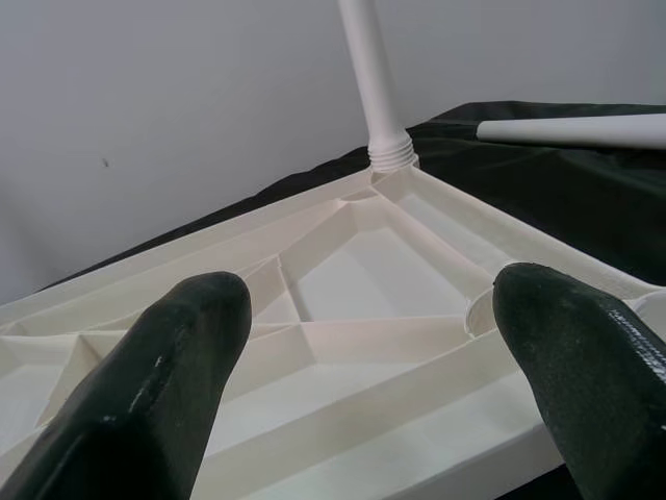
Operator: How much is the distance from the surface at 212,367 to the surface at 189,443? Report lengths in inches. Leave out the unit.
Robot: 0.6
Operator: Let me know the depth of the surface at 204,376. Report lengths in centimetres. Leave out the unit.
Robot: 7.6
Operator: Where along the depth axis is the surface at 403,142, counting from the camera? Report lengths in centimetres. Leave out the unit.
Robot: 42.3
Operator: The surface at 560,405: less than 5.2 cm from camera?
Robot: no
